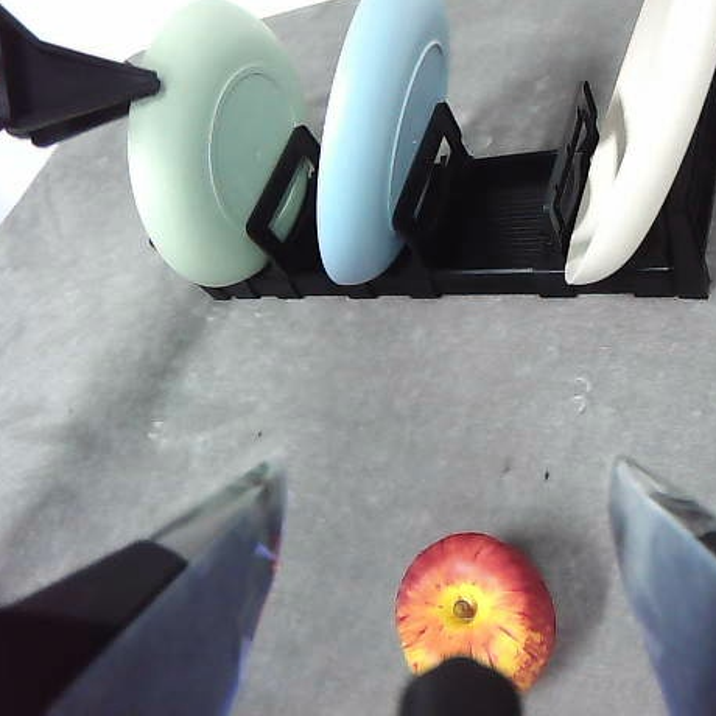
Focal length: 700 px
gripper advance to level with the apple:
5.1 in
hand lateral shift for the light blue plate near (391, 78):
left: 1.2 in
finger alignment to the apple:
right: 0.4 in; down: 5.6 in
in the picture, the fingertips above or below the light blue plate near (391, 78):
below
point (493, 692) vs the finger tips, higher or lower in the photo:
lower
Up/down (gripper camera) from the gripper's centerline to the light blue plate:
up
